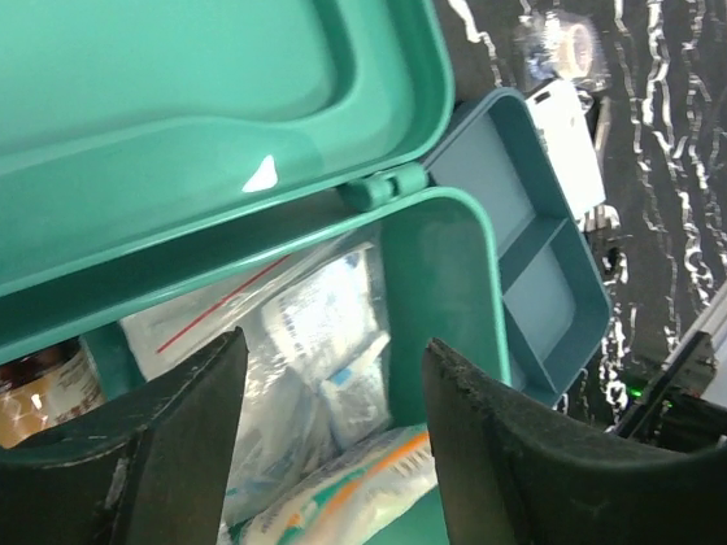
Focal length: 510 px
[INFO] nearest to cam (the brown bottle at (21, 393)|the tape roll at (567, 44)): The brown bottle
[INFO] pixel (452, 448)-to-white box at (574, 134) depth gap: 25.5 cm
[INFO] additional distance pixel (603, 109) beyond pixel (26, 29): 26.2 cm
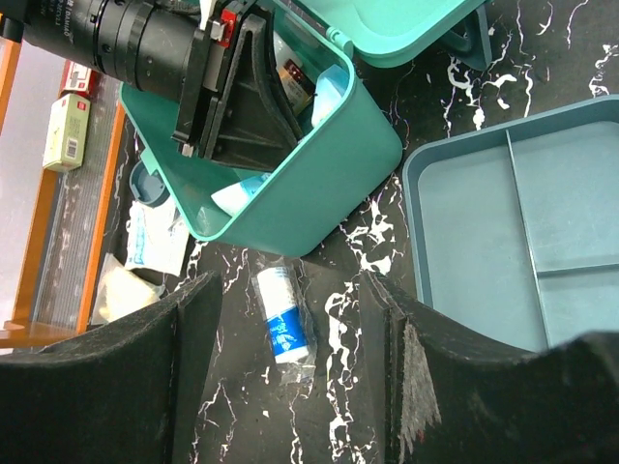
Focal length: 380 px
[INFO] nearest to cam (the small bottle at (280, 329)|pixel (113, 170)): The small bottle at (280, 329)
